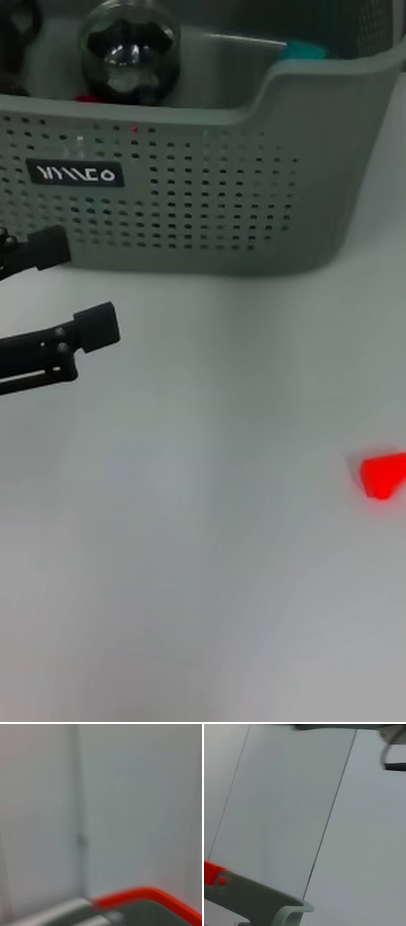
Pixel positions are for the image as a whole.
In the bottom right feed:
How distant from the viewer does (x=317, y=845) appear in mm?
928

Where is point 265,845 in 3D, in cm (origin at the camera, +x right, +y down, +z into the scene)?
(-7.1, 3.7, 74.5)

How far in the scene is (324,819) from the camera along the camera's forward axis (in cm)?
92.8

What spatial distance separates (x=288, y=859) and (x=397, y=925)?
274mm

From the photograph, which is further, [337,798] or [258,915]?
[337,798]

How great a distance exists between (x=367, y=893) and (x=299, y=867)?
16.3 centimetres

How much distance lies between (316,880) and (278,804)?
271 millimetres

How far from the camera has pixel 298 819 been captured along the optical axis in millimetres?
826

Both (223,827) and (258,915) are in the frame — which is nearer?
(258,915)

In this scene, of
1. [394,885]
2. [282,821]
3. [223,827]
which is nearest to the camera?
[223,827]

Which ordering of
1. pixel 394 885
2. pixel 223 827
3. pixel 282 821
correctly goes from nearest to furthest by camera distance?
pixel 223 827 → pixel 282 821 → pixel 394 885

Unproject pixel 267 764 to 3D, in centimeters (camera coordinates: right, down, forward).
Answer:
(-6.2, -9.9, 68.8)

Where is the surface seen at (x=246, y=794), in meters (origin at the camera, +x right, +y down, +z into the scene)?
(-0.092, -0.049, 0.661)

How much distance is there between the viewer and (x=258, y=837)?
0.720 metres

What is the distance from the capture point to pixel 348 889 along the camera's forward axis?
924 mm

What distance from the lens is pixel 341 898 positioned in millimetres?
928

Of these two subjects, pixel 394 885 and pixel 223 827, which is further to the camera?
pixel 394 885

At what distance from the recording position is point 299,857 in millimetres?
871

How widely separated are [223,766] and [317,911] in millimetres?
468

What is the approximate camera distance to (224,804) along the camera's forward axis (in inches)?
24.40

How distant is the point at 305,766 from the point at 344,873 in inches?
10.78

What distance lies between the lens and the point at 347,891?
0.925 metres

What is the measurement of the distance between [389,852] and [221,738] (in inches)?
18.55
